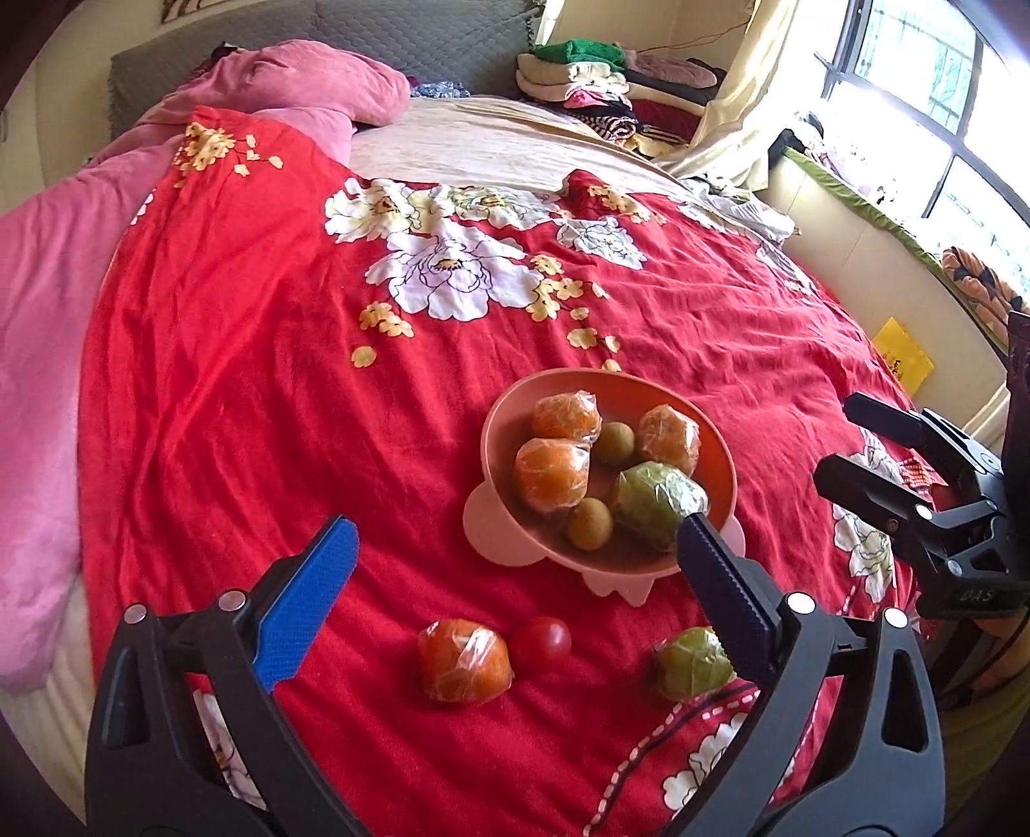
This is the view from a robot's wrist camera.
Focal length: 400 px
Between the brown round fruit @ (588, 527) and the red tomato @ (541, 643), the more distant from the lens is the brown round fruit.
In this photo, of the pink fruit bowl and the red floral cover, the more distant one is the red floral cover.
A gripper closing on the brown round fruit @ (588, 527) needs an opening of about 2.6 cm.
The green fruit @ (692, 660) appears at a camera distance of 14.4 cm.
